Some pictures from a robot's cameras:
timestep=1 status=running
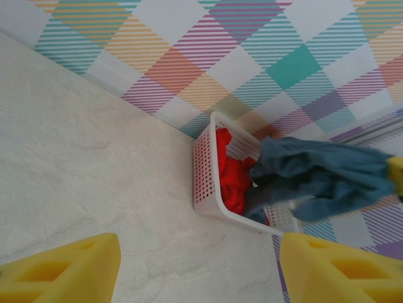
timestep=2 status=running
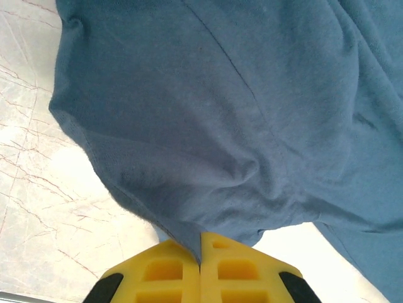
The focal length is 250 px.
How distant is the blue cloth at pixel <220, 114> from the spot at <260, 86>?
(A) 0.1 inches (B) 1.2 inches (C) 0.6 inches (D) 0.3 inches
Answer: B
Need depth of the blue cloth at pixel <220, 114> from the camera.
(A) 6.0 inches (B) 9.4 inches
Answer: A
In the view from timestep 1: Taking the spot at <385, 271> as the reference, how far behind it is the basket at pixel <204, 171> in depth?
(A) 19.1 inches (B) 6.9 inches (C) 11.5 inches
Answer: A
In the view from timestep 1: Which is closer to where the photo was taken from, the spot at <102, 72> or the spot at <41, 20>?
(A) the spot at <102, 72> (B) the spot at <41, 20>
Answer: B
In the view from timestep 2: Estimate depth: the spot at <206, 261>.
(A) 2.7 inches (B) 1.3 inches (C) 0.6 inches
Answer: A
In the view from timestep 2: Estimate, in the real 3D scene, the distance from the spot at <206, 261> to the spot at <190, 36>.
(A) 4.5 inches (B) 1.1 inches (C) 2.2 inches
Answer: A
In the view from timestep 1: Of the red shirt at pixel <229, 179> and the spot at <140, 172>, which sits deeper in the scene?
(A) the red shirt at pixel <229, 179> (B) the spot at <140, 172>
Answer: A
